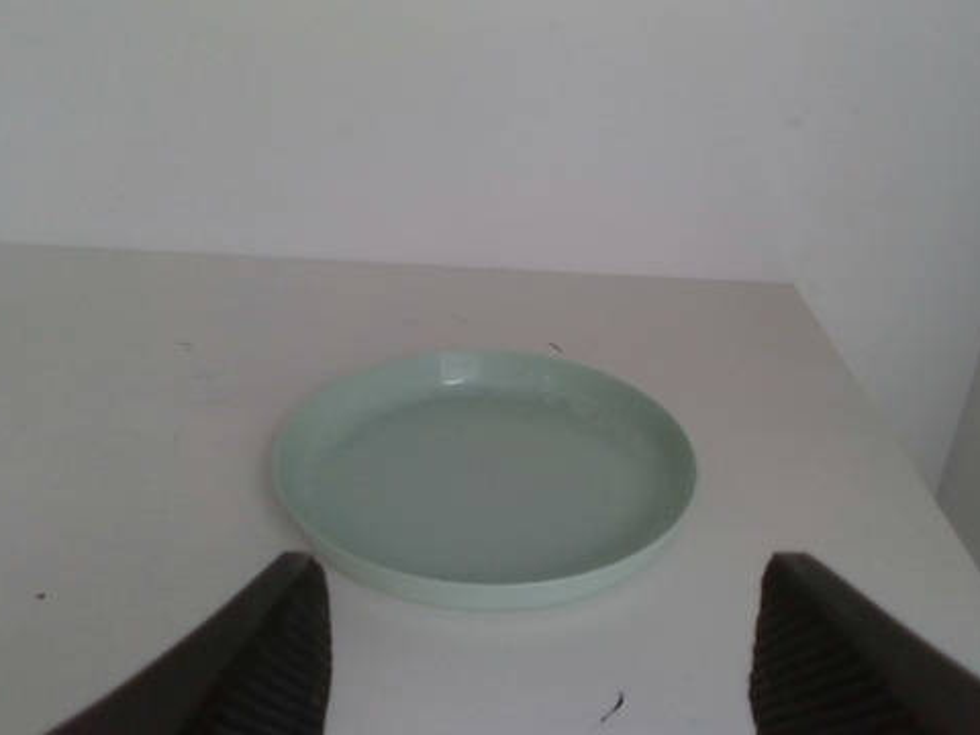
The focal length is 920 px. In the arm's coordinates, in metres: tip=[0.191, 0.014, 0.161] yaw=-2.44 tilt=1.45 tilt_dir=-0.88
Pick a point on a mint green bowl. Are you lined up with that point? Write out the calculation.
Mint green bowl: at (484, 470)
Going straight down, the gripper lands: below the image
Gap right in the image ≈ -0.008 m
Gap up in the image ≈ 0.268 m
Image right, in the arm's axes = (cos(yaw), sin(yaw)) = (cos(-2.44), sin(-2.44)) = (-0.764, -0.645)
Image up, in the arm's axes = (-sin(yaw), cos(yaw)) = (0.645, -0.764)
Move = gap right × image right + gap up × image up = -0.008 × (-0.764, -0.645) + 0.268 × (0.645, -0.764) = (0.179, -0.200) m
New position = tip + move = (0.191, 0.014) + (0.179, -0.200) = (0.370, -0.186) m
Distance to move = √(0.179² + (-0.200)²) = 0.268 m
Lined up (within 0.02 m)? 0.268 ≥ 0.02, so no
